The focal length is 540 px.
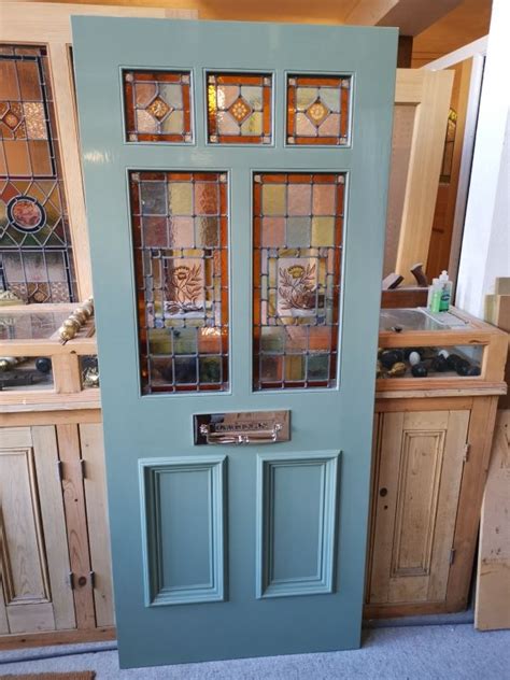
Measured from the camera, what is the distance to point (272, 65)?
1280 mm

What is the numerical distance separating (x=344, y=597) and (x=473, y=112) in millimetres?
1813

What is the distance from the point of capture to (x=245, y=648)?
1.74 metres

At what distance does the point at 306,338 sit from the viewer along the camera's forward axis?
4.96ft

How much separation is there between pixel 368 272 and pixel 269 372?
39 cm

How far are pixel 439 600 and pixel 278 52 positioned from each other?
182 centimetres

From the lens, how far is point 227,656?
174cm

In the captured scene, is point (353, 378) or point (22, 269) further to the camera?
point (22, 269)

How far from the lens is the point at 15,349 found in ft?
4.96

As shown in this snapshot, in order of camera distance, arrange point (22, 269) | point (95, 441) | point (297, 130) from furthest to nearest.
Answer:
point (22, 269) → point (95, 441) → point (297, 130)

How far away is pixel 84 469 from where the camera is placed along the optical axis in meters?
1.61

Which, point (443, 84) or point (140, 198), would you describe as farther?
point (443, 84)

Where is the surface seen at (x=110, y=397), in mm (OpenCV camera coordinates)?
(-397, 158, 1469)

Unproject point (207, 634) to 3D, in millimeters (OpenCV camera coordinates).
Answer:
(-153, 941, 1712)

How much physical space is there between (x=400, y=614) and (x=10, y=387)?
1.52 meters

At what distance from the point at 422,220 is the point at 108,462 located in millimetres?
1509

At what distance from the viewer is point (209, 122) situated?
4.29 feet

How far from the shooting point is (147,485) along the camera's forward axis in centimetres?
155

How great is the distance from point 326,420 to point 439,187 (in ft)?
4.93

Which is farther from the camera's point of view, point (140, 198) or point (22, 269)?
point (22, 269)

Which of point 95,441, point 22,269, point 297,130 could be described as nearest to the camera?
point 297,130

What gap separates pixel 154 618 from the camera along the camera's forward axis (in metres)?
1.67

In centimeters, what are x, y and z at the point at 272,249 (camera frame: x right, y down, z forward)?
(5, -24, 142)
